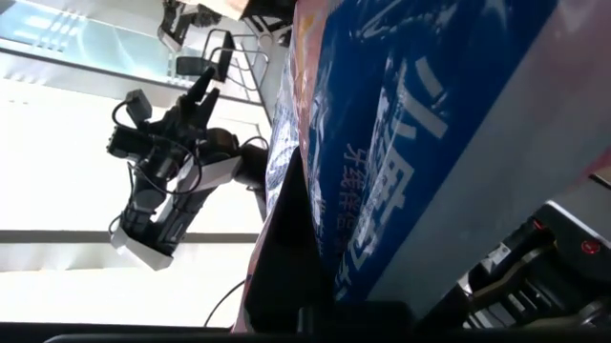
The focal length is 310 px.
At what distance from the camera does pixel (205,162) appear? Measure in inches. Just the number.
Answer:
21.9
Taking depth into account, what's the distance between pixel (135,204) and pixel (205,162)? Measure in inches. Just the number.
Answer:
6.5
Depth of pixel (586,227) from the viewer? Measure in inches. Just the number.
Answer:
28.1
